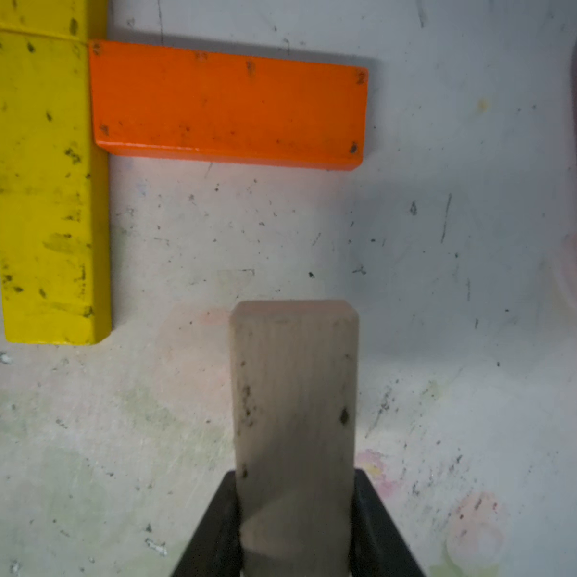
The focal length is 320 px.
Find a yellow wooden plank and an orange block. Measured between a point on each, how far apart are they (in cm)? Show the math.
Yellow wooden plank: at (47, 159), depth ≈ 10.4 cm
Orange block: at (192, 105), depth ≈ 10.6 cm
Offset in the image plane ≈ 4.9 cm
Depth offset = 10.6 − 10.4 = 0.2 cm
Total distance = √(offset in the image plane² + depth offset²) = √(4.9² + 0.2²) = 4.9 cm
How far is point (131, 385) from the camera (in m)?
0.132
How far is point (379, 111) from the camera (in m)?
0.125
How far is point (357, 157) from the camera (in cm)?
11.3
